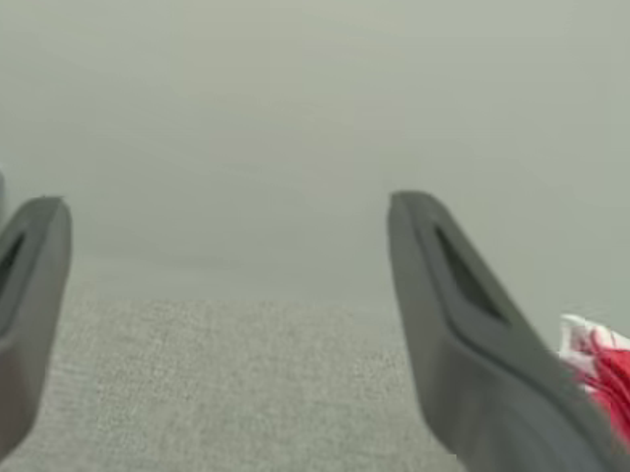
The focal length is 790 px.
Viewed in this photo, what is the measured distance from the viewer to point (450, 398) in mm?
91

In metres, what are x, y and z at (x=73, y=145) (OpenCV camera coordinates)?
(-0.209, -0.077, 0.658)

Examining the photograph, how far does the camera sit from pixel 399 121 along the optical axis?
0.655m

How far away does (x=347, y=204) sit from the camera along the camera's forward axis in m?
0.695

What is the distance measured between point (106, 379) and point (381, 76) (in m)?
0.396

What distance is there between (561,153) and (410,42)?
15.9 cm

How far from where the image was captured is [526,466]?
7.6cm

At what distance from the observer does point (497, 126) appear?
2.169ft

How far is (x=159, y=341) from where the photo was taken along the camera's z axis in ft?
1.101

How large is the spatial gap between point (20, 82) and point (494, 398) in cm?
62.1

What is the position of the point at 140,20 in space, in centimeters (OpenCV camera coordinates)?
(-13.7, -17.0, 60.0)

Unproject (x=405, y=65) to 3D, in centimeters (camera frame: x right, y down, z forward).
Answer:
(6.9, -13.4, 62.9)

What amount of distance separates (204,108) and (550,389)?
1.921 feet

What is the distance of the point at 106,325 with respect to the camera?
33.8 cm

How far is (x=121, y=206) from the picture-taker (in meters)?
0.693

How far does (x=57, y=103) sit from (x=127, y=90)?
6.3 cm

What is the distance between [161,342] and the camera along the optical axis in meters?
0.336

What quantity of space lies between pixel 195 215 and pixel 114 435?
426 millimetres
